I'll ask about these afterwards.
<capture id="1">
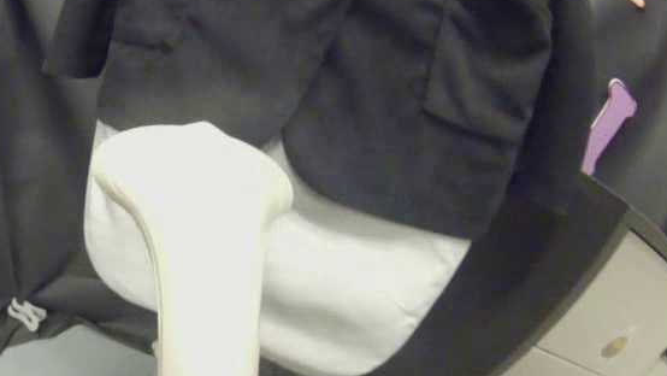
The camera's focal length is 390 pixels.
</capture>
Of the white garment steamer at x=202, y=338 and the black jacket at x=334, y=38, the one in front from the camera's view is the white garment steamer.
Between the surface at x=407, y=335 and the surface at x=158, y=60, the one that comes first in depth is the surface at x=158, y=60.
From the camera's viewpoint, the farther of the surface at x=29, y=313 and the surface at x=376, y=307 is the surface at x=29, y=313.
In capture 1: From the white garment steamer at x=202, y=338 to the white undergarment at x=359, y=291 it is 198 mm.
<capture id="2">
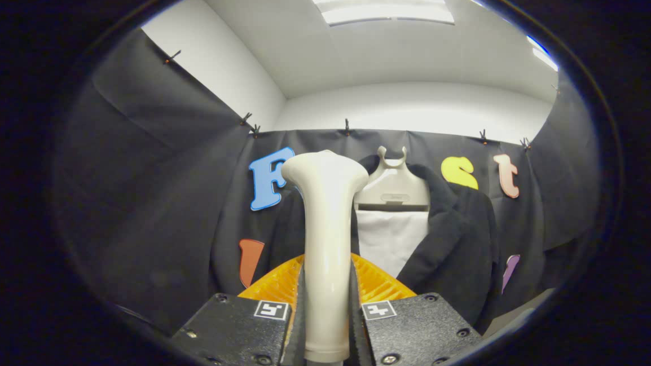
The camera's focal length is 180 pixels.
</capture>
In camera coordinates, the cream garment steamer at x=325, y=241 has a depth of 117 mm.
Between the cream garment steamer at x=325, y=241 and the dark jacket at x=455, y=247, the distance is 207 mm.
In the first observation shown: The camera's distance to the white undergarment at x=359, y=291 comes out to 294 mm.
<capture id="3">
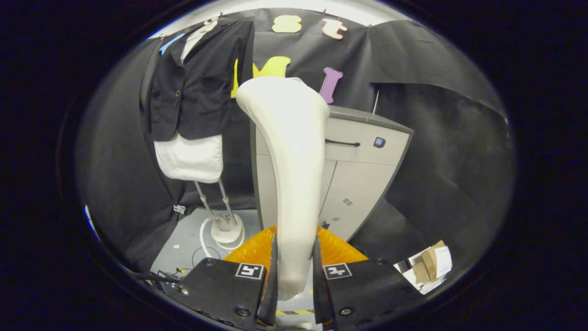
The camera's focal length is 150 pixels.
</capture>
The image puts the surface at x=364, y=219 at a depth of 678 mm.
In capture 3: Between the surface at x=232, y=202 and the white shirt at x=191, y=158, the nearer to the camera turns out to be the white shirt at x=191, y=158.
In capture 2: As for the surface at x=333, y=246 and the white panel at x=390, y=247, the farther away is the white panel at x=390, y=247.
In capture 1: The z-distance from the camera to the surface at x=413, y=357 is 470 mm.
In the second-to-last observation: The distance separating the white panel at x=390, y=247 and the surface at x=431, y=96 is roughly 1664 mm.
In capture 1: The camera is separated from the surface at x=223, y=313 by 118 mm.
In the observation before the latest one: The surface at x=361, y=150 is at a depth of 885 mm.
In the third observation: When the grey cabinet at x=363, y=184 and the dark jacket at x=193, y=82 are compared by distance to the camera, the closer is the dark jacket.
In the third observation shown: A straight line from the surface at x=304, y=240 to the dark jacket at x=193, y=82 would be 576 mm long.
